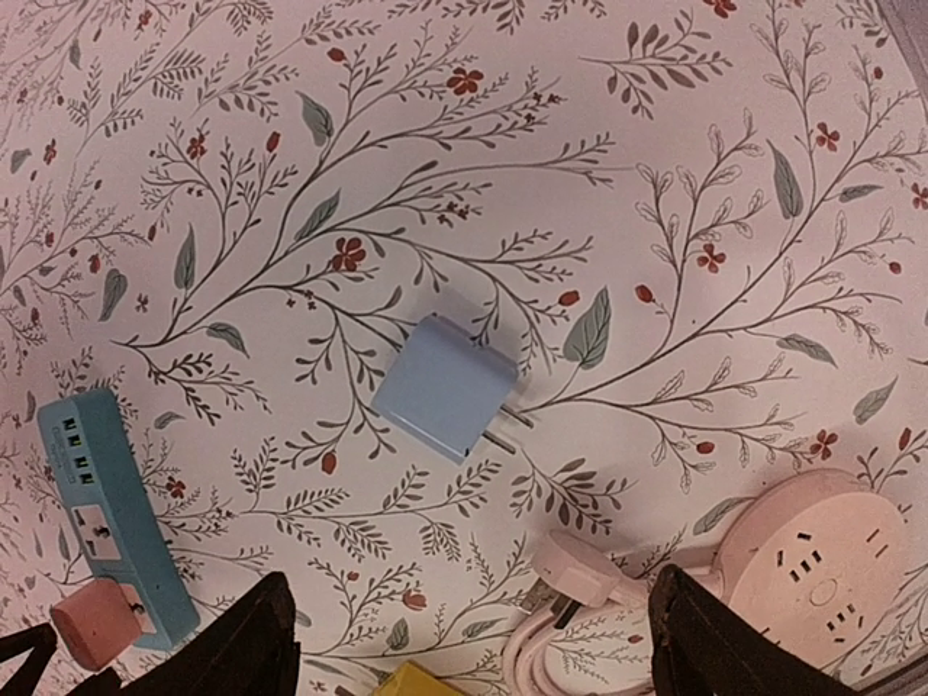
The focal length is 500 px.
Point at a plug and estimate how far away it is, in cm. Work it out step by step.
Pixel: (445, 384)
Edge pixels: (429, 446), (491, 349)
Size in pixels = √((491 − 429)² + (446 − 349)²) = 115 px
Actual size ≈ 4.3 cm
Depth = focal length × actual size / size in pixels = 500 × 4.3 / 115 = 18.7 cm
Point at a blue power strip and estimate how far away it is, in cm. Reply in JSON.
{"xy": [105, 496], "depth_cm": 20.8}
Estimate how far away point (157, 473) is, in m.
0.235
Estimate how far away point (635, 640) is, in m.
0.205
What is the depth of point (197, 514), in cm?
23.4
